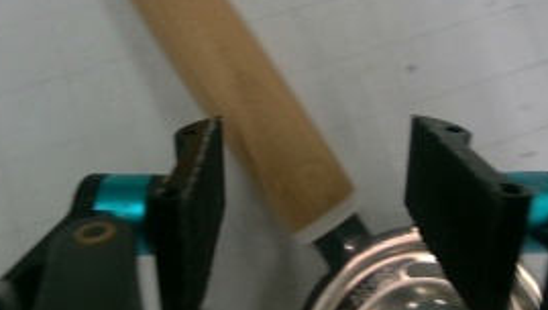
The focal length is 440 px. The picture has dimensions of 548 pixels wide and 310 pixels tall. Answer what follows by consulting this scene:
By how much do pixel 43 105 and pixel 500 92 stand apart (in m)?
0.136

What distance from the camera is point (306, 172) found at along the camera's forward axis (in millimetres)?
111

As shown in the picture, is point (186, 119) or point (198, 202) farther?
point (186, 119)

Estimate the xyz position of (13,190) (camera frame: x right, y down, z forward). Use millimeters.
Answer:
(-73, 10, 124)

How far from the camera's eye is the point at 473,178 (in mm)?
73

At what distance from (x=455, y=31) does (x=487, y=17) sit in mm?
12

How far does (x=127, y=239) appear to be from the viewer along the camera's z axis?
66 mm

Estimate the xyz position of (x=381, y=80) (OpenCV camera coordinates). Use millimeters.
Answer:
(33, -23, 133)

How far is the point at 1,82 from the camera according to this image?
0.414ft

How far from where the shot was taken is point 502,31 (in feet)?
0.450

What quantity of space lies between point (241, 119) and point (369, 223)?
4.9cm

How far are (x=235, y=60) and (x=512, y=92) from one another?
0.086m

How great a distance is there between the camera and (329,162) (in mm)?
112

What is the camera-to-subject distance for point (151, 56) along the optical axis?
0.130 metres

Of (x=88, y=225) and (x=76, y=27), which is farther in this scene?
(x=76, y=27)

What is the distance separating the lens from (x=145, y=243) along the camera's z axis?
0.237 ft

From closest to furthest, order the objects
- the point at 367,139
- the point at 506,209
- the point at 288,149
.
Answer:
the point at 506,209, the point at 288,149, the point at 367,139

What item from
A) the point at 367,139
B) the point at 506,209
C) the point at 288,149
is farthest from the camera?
the point at 367,139

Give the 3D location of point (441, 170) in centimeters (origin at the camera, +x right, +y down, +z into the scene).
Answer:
(3.1, 0.3, 8.3)

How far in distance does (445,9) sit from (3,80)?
135 millimetres

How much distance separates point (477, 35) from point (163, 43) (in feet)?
0.313

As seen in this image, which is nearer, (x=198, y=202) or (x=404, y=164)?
(x=198, y=202)

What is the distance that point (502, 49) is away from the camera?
13.7cm
